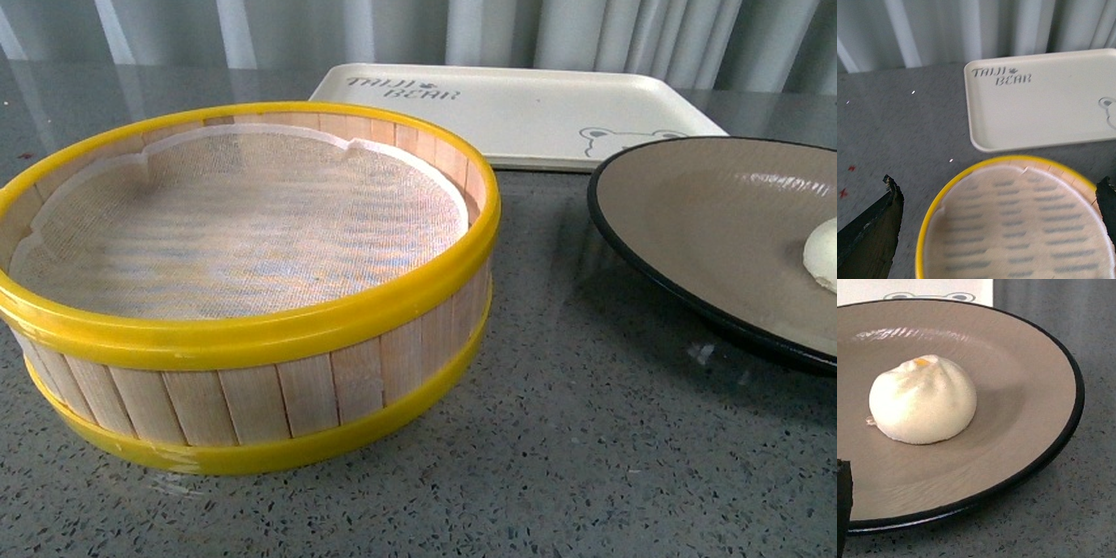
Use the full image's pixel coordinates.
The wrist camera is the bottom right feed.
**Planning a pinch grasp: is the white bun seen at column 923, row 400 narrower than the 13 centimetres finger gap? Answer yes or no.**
Yes

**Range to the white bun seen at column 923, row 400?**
Along the camera's viewing axis, the white bun seen at column 923, row 400 is 22.6 centimetres out.

